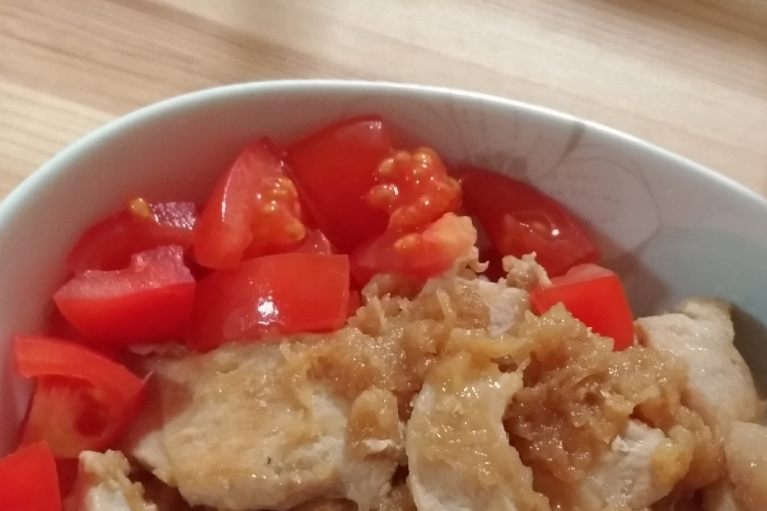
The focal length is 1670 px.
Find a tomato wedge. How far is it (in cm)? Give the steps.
Location: (270, 298)
Edges: (190, 319), (349, 279)
Apparent span = √((349 - 190)² + (319 - 279)²) = 164 px
Physical span ≈ 3.4 cm
Distance from the camera = focal length · physical span / apparent span = 1670 · 3.4 / 164 = 34.6 cm
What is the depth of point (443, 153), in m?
0.355
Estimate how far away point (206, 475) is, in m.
0.323
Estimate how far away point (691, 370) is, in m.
0.345
